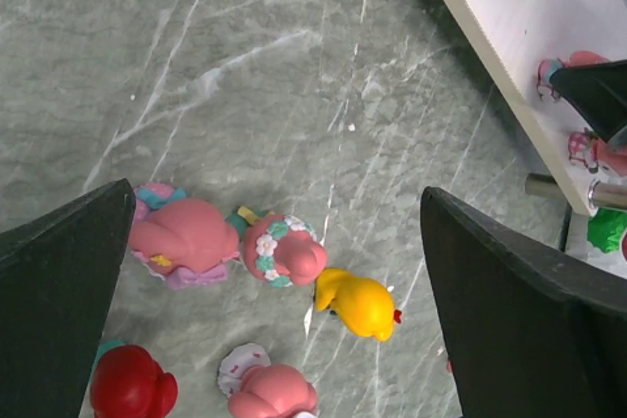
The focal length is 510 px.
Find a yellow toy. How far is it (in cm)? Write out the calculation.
Pixel: (361, 300)
Edges: (344, 322), (372, 279)
Size in pixels = sqrt((372 - 344)^2 + (322 - 279)^2) = 51 px
True size: about 3.3 cm
Depth = focal length * true size / size in pixels = 510 * 3.3 / 51 = 33.0 cm
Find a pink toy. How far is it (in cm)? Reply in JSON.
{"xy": [271, 396], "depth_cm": 28.6}
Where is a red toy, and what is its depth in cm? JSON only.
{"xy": [134, 393], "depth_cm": 23.4}
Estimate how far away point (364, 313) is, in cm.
33.1
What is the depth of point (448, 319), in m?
0.119
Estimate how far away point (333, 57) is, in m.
0.358
